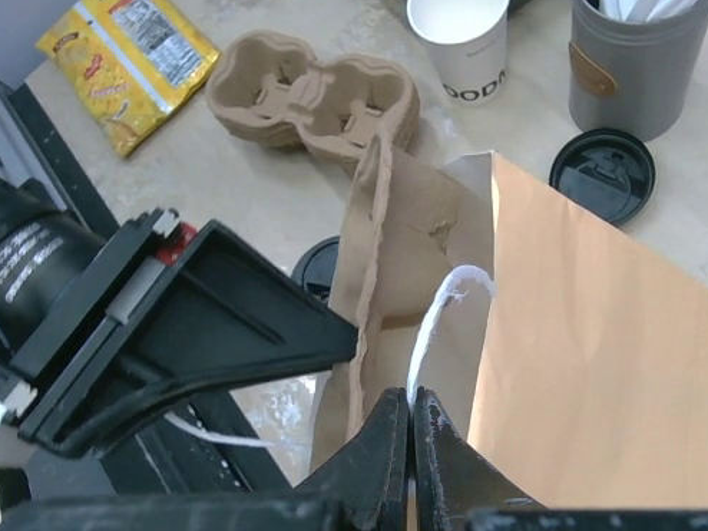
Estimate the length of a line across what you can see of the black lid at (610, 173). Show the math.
Real span ≈ 8.8 cm
Opposite edges: (566, 146), (648, 196)
Span in pixels = sqrt((648 - 566)^2 + (196 - 146)^2) = 96 px
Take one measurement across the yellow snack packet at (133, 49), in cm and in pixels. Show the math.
Real span ≈ 16.2 cm
Opposite edges: (81, 99), (177, 9)
Span in pixels = sqrt((177 - 81)^2 + (99 - 9)^2) = 132 px
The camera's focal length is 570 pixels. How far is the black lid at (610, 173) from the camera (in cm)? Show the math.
Depth = focal length * real span / span in pixels = 570 * 8.8 / 96 = 52.2 cm
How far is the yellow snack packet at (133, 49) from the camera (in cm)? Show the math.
Depth = focal length * real span / span in pixels = 570 * 16.2 / 132 = 70.0 cm
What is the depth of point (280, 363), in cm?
23.0
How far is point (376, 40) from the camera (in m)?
0.62
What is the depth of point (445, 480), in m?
0.09
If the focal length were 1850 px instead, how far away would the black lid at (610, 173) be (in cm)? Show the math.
Depth = focal length * real span / span in pixels = 1850 * 8.8 / 96 = 169.6 cm
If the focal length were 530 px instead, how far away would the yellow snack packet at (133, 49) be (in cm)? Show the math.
Depth = focal length * real span / span in pixels = 530 * 16.2 / 132 = 65.0 cm
